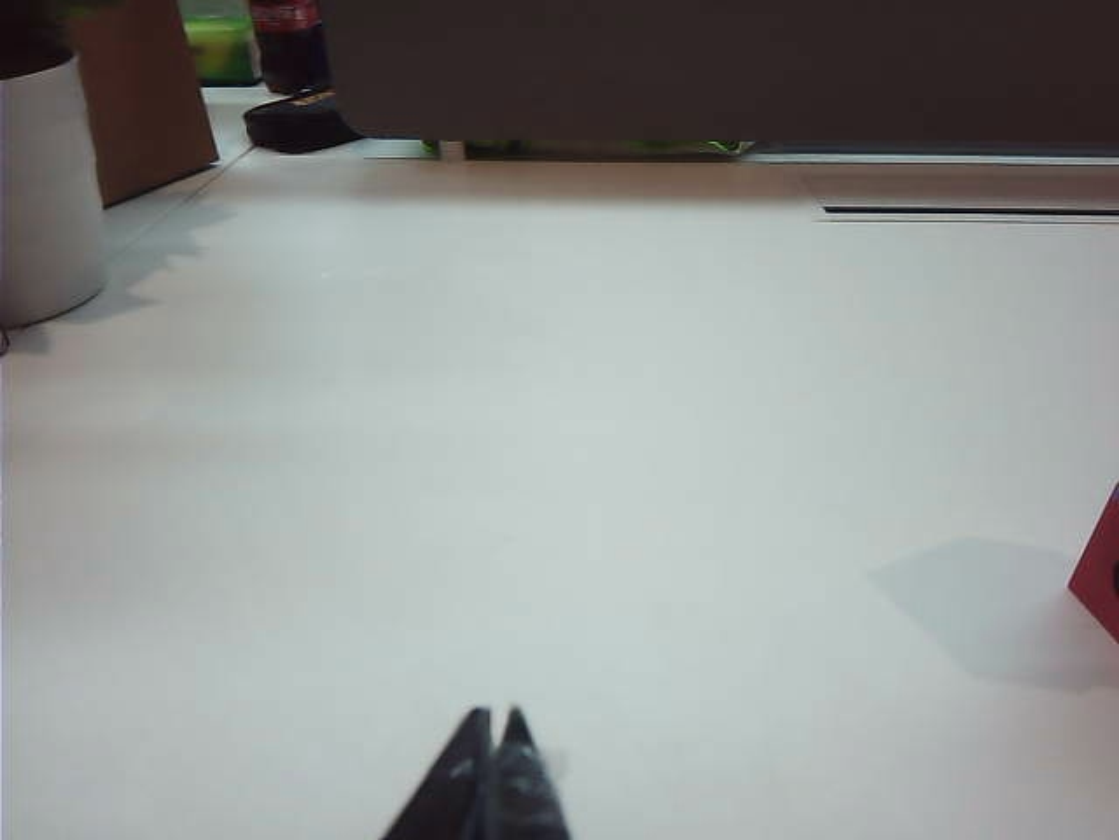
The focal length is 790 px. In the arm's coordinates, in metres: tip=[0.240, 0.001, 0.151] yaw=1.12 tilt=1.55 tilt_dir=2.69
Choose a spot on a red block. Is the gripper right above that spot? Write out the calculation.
Red block: at (1086, 587)
Where the gripper would land: below the picture
Offset right in the picture ≈ 0.195 m
Offset up in the picture ≈ 0.164 m
Picture right, in the arm's axes = (cos(yaw), sin(yaw)) = (cos(1.12), sin(1.12)) = (0.436, 0.900)
Picture up, in the arm's axes = (-sin(yaw), cos(yaw)) = (-0.900, 0.436)
Move = offset right × picture right + offset up × picture up = 0.195 × (0.436, 0.900) + 0.164 × (-0.900, 0.436) = (-0.063, 0.247) m
Target = tip + move = (0.240, 0.001) + (-0.063, 0.247) = (0.177, 0.248) m
Length of the move = √((-0.063)² + 0.247²) = 0.255 m
Lined up (within 0.02 m)? 0.255 ≥ 0.02, so no
